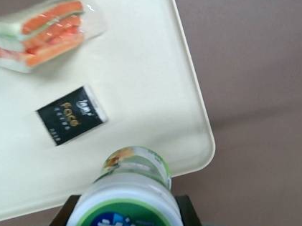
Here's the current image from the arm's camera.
I'd like to know which is nearer the camera: the spot at pixel 194,218 or the tray at 153,67.
Answer:
the spot at pixel 194,218
Say the depth of the green gum at 127,224. Give it in millimetres.
Answer:
118 mm
Would you say the black packet at 70,114 or the sandwich at 35,33 is farther from the camera?
Answer:
the black packet
Distance of the spot at pixel 137,93 from the lens? Give it in millimetres.
Answer:
365 mm
Is the spot at pixel 14,16 farther from the camera than the spot at pixel 272,37?
Answer:
no
